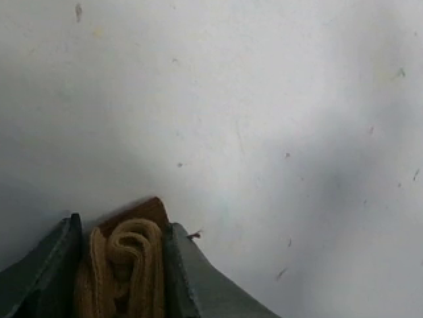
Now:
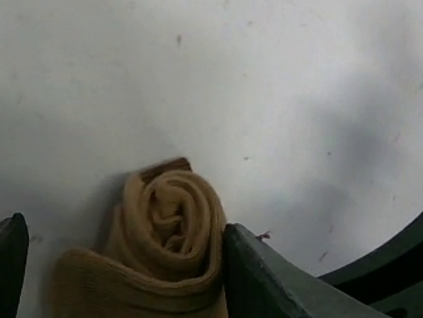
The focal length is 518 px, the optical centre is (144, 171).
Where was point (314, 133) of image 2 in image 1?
[272, 131]
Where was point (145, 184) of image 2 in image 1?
moved
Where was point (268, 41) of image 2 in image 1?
[212, 17]
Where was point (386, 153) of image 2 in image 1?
[358, 151]
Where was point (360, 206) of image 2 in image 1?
[327, 212]
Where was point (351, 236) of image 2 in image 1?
[316, 247]
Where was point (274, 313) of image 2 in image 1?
on the gripper
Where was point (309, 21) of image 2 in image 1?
out of view
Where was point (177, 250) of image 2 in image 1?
moved
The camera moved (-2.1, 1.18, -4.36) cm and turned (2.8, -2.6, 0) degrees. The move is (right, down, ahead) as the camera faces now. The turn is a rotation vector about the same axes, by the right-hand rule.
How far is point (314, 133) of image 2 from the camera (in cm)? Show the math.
Same point in image 1: (272, 131)
Lens distortion: small
With the camera's turn undone = (272, 131) rotated by (-2.8, 2.6, 0) degrees = (297, 156)
Disparity in y = 156 - 133 = 23 px
Pixels from centre = 156 - 171 = -15 px
Depth = (focal length * move down - pixels from centre * move ahead) / disparity = (518 * 1.18 - (-15) * (-4.36)) / 23 = (611.24 - 65.4) / 23 = 545.84 / 23 = 23.7 cm
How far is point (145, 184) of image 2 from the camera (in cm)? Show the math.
Same point in image 1: it moved, so can't triangulate
Estimated depth ~ 17.7 cm
